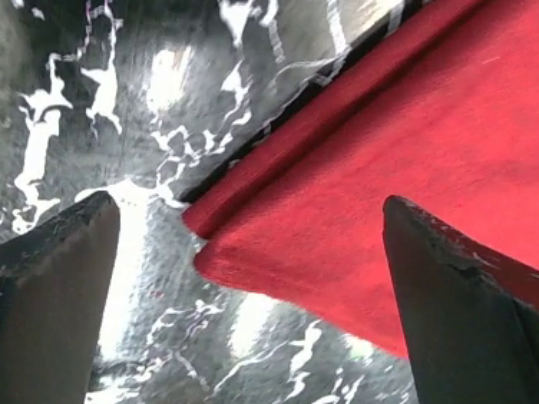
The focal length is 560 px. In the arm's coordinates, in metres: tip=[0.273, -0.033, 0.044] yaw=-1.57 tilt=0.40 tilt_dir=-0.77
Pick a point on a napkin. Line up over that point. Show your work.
Napkin: at (488, 115)
Spot straight below the gripper: (226, 139)
Error right in the image ~ 0.094 m
Error up in the image ~ -0.003 m
Image right, in the arm's axes = (cos(yaw), sin(yaw)) = (cos(-1.57), sin(-1.57)) = (0.001, -1.000)
Image up, in the arm's axes = (-sin(yaw), cos(yaw)) = (1.000, 0.001)
Move = error right * image right + error up * image up = 0.094 * (0.001, -1.000) + (-0.003) * (1.000, 0.001) = (-0.003, -0.094) m
New position = tip + move = (0.273, -0.033) + (-0.003, -0.094) = (0.270, -0.127) m
Distance to move = sqrt((-0.003)**2 + (-0.094)**2) = 0.094 m
Lined up before the move (within 0.02 m)? 0.094 >= 0.02, so no
